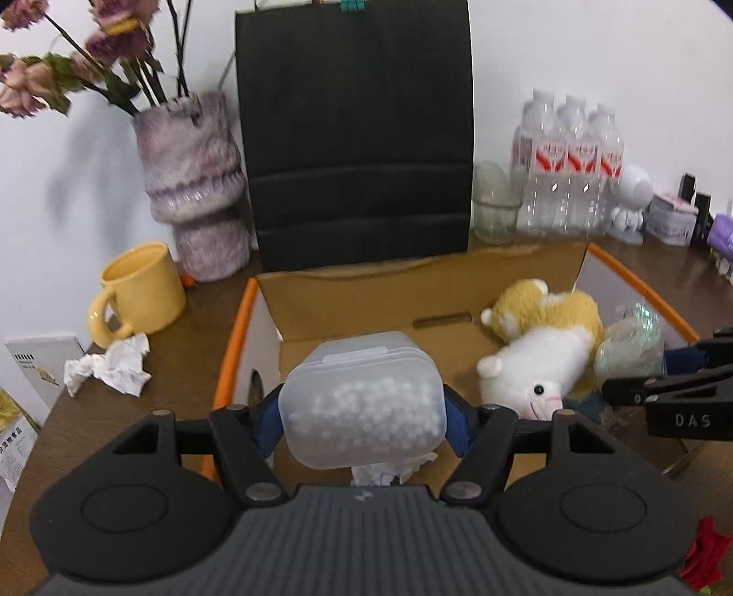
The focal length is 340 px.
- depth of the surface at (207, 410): 25cm.
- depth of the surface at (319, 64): 29cm.
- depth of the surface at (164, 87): 28cm.
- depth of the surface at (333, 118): 32cm.
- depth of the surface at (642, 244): 46cm.
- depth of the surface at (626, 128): 41cm.
